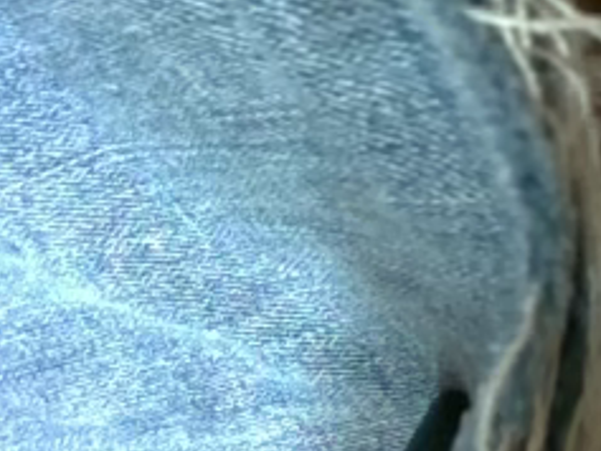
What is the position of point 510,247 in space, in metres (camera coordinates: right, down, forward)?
(0.021, 0.002, 0.082)

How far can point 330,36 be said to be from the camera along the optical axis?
8.1 centimetres

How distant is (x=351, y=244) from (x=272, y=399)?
2.8 centimetres

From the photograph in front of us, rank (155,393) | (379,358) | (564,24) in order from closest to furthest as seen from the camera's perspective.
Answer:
(564,24) < (379,358) < (155,393)

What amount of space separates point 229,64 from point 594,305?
0.045 meters

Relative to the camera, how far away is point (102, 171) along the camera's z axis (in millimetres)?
103

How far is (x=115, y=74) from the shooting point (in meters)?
0.095

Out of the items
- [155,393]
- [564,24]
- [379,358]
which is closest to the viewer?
[564,24]

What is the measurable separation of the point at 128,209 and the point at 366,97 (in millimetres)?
36

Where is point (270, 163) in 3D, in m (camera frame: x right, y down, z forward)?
(-0.003, -0.007, 0.091)

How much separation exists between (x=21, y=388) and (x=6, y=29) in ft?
0.179

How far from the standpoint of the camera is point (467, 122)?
7.8cm

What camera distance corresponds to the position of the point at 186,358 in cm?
11.3

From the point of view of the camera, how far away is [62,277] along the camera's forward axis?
11.5cm

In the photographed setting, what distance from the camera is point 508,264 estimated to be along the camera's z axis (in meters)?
0.083

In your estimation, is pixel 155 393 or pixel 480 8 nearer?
pixel 480 8

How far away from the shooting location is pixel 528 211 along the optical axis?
0.079 meters

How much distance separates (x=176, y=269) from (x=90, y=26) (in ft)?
0.099

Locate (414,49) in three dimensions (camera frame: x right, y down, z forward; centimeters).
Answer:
(1.1, -1.7, 7.7)

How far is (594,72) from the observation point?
7.3cm

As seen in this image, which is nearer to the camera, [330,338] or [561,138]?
[561,138]

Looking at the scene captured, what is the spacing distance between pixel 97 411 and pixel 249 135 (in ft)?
0.177

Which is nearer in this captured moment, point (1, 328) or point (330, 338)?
point (330, 338)
